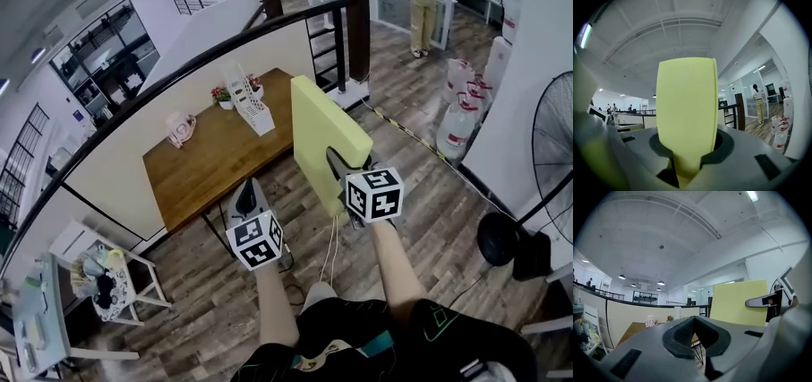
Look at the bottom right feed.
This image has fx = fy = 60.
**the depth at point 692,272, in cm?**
264

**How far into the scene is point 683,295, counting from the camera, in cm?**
385

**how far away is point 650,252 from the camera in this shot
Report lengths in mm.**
2356

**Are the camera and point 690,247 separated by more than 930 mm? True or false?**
true

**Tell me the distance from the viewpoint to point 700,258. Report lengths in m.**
2.29

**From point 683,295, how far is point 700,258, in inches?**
100

